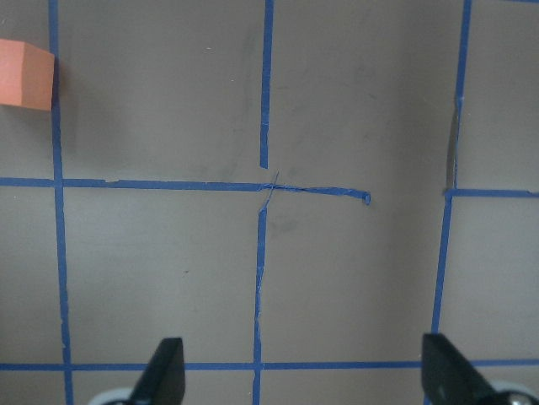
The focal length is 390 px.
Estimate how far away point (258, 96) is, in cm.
46.4
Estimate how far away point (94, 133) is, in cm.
45.9
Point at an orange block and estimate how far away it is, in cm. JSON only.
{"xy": [27, 67], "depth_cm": 39.5}
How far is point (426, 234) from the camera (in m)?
0.505
